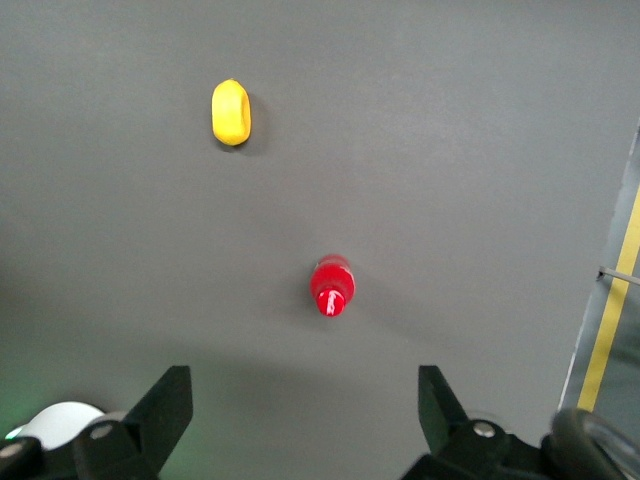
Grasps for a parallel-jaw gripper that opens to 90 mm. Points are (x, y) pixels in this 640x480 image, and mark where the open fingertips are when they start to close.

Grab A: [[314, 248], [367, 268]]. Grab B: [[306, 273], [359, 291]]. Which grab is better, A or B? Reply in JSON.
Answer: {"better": "B", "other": "misses"}

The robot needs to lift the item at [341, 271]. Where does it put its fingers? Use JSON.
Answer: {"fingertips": [[295, 286], [365, 296]]}

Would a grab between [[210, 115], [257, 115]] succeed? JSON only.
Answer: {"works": true}

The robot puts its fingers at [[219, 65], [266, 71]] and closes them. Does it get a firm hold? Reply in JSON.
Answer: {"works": false, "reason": "misses"}

